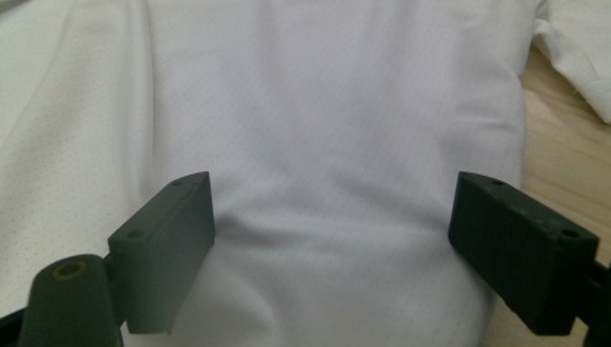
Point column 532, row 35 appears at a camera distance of 14.9 cm.
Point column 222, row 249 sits 9.0 cm from the camera.
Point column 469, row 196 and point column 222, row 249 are 6.8 cm apart.
